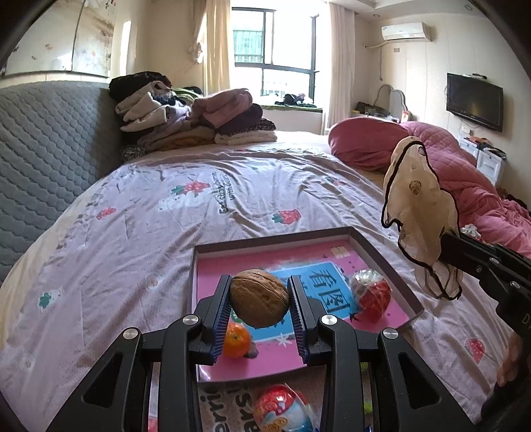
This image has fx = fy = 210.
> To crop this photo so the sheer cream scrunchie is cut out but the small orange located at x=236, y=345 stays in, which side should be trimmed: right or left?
right
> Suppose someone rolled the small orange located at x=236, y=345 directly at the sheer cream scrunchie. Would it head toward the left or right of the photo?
right
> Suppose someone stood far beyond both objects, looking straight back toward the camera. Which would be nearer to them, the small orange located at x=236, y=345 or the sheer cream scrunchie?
the small orange
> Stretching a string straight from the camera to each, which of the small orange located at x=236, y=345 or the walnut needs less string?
the walnut
